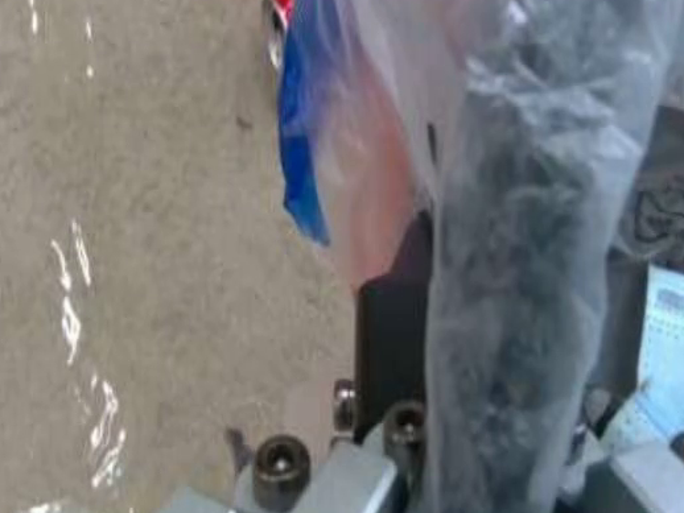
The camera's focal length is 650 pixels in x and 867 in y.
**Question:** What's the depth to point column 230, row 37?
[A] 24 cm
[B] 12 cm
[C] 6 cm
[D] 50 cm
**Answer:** [D]

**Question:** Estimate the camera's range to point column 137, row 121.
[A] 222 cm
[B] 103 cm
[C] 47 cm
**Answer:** [C]

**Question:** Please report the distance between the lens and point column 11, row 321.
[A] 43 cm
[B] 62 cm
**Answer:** [A]

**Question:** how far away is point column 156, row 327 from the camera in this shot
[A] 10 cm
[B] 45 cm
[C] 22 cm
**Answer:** [B]

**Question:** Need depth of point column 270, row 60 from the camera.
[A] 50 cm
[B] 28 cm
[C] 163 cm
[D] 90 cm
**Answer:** [A]

